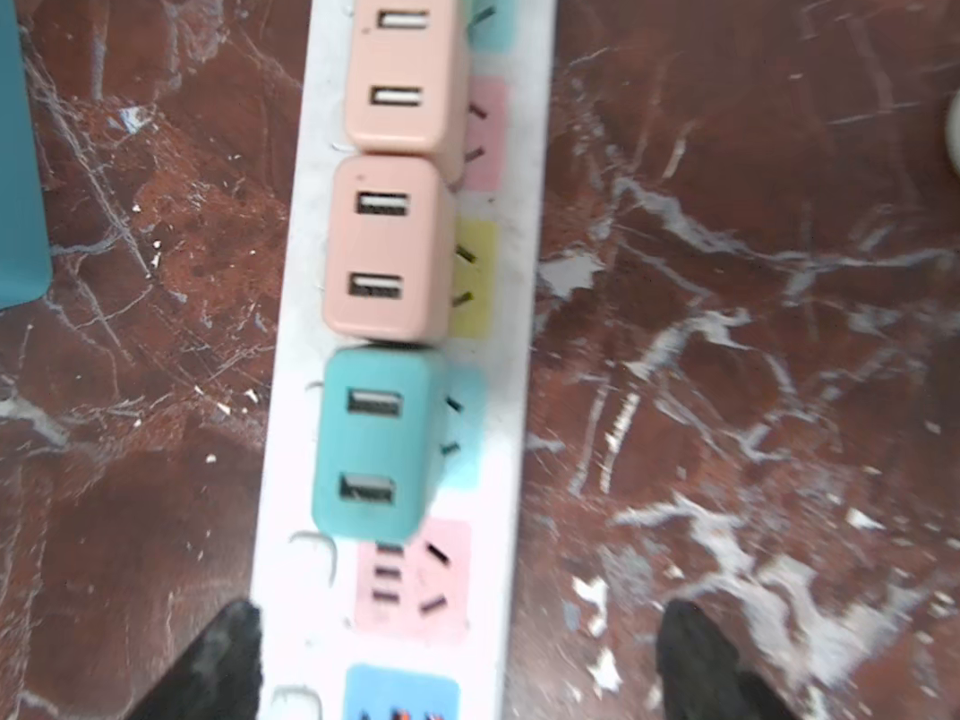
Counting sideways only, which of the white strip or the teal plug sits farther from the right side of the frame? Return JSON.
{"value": "the teal plug"}

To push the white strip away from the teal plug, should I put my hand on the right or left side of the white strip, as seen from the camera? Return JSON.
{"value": "left"}

